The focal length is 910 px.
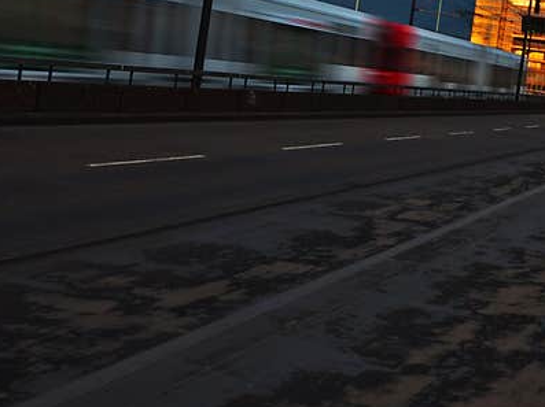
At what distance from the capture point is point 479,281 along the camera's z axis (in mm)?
7961

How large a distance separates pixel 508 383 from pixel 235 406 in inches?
64.1

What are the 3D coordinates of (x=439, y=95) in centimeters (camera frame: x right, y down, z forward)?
(984, -635, 5241)

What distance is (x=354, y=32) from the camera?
39.2 m

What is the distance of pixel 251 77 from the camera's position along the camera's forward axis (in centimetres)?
3125

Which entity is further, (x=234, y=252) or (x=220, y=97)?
(x=220, y=97)

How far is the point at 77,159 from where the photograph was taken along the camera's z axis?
48.1 feet

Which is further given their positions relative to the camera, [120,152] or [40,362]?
[120,152]

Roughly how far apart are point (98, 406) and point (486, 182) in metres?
12.0

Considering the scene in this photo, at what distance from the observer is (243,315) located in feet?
21.4

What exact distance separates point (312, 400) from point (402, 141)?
19249mm

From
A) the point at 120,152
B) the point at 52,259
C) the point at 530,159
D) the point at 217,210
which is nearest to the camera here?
the point at 52,259

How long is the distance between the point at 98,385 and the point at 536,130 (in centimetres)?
3382

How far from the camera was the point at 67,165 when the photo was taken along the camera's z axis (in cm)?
1392

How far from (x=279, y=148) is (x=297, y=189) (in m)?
5.97

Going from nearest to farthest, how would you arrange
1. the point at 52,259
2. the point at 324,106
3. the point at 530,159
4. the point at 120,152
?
the point at 52,259 < the point at 120,152 < the point at 530,159 < the point at 324,106

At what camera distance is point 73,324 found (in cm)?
612

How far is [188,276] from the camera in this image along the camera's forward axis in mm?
7624

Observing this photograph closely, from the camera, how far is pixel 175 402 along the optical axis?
4820 millimetres

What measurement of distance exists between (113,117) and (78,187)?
11.6 m

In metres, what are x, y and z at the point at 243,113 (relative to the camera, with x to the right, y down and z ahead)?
(-0.90, -2.89, 28.91)

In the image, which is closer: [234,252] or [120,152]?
[234,252]

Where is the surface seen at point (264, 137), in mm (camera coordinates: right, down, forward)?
(-186, -1581, 21759)
